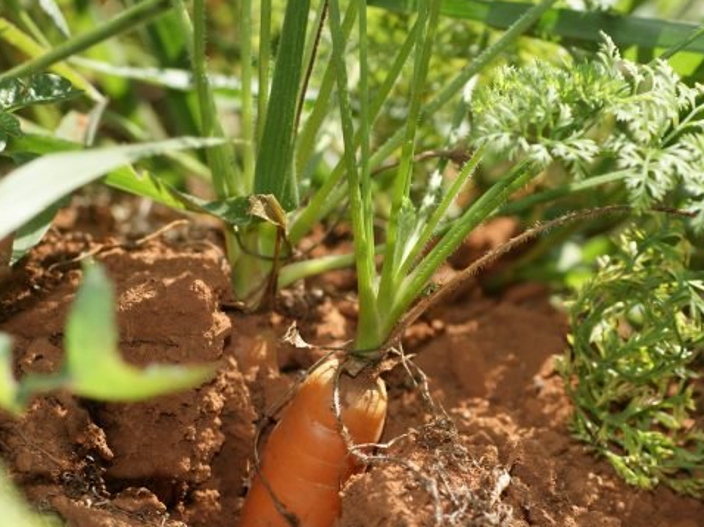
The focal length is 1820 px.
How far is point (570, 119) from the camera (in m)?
0.504
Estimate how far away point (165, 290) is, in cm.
54.7
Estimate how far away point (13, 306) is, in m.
0.572
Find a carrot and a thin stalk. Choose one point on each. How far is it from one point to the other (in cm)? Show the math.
Carrot: at (308, 465), depth ~ 54.7 cm
Thin stalk: at (489, 262), depth ~ 53.4 cm
Gap in the image plane ~ 8.0 cm
Depth gap = 54.7 - 53.4 = 1.3 cm
Distance = sqrt(gap in the image plane**2 + depth gap**2) = sqrt(8.0**2 + 1.3**2) = 8.1 cm
